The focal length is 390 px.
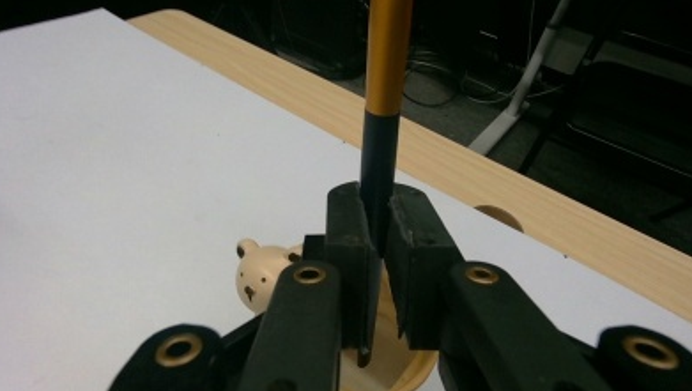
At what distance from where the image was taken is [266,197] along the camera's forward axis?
29.6cm

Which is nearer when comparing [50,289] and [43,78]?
[50,289]

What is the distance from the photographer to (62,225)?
0.853 feet

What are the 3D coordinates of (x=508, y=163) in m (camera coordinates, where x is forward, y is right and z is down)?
(1.398, 0.590, -0.116)

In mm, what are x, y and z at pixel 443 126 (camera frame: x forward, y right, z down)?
(1514, 382, -271)

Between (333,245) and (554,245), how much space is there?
296 mm

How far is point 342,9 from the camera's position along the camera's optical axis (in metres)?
1.414

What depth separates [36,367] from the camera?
19.9 centimetres

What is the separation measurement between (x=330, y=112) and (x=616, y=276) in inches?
11.69

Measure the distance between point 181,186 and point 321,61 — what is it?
1.408m

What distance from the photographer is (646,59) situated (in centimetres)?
115.4

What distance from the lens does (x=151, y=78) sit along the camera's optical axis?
0.392m

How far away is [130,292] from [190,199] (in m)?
0.081

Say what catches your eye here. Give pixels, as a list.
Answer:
- bear cup (383,374)

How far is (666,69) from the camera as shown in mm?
1120

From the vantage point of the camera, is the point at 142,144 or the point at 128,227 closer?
the point at 128,227

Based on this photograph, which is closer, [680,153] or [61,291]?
[61,291]

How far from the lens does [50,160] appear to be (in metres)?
0.300
